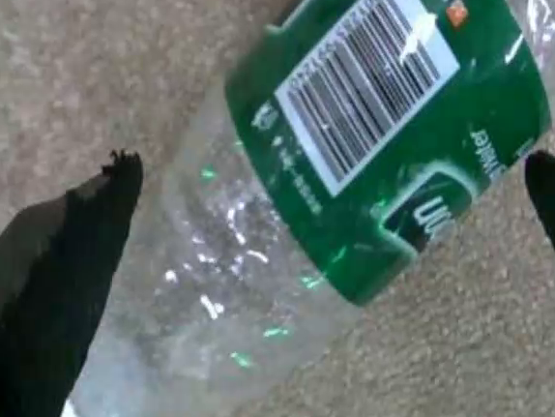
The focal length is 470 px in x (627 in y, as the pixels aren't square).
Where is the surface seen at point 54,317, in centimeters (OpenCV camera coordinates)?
(-4.1, 1.5, 9.0)

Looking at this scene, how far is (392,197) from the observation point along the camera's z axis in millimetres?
105

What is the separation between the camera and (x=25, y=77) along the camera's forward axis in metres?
0.144

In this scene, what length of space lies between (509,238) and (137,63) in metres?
0.127

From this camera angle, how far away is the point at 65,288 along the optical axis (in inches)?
3.70

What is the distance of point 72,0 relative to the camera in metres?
0.139

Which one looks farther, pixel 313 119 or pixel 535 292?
pixel 535 292

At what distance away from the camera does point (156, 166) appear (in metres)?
0.151

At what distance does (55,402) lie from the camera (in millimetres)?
90

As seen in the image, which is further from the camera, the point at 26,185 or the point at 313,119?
the point at 26,185

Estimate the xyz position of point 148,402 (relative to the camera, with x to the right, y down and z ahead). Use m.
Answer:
(-0.037, 0.041, 0.139)

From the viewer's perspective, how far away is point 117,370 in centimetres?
13.7

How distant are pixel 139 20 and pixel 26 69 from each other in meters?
0.036

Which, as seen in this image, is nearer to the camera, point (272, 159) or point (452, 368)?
point (272, 159)

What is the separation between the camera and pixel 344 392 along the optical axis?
16.3cm

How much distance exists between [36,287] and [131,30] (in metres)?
0.076

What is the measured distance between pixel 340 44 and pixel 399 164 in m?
0.024
